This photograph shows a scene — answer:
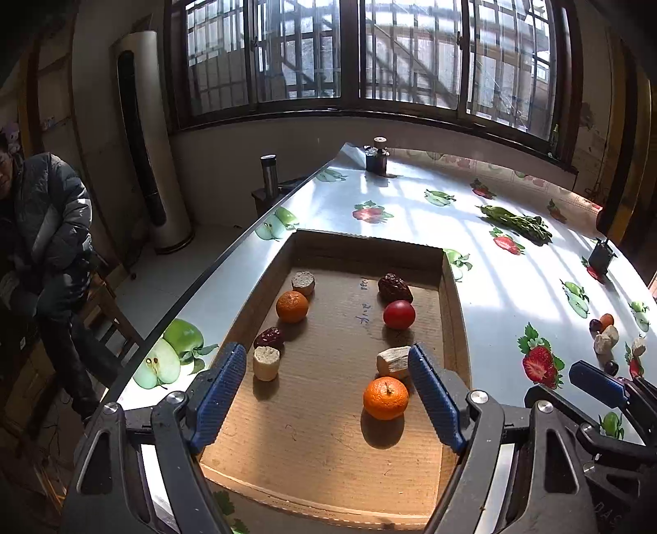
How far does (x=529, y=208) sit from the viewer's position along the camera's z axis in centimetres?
51.4

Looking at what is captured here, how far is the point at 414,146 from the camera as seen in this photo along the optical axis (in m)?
1.115

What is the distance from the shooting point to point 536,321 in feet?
0.802

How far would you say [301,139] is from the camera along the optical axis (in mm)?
1275

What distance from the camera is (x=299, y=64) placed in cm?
109.7

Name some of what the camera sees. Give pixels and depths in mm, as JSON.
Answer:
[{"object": "tomato", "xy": [398, 314], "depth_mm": 237}, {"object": "cardboard tray", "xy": [454, 312], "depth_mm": 235}, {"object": "pale chunk", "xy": [266, 362], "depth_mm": 200}]

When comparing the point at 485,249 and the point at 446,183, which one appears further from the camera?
the point at 446,183

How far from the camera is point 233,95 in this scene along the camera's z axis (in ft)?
4.408

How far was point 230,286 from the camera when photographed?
0.288m

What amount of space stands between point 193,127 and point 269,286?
1755 mm

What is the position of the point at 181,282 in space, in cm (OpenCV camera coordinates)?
(-93.1, 3.8, 142.3)

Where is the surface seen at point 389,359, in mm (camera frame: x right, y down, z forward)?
(51, 68, 196)

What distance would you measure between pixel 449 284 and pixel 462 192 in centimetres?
40.7

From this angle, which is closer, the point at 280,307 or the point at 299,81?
the point at 280,307

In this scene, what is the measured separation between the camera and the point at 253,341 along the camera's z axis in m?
0.245

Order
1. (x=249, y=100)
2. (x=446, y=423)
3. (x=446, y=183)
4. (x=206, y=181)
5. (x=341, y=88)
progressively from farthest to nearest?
(x=206, y=181)
(x=249, y=100)
(x=341, y=88)
(x=446, y=183)
(x=446, y=423)

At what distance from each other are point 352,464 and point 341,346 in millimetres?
114

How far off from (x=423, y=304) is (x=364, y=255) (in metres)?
0.099
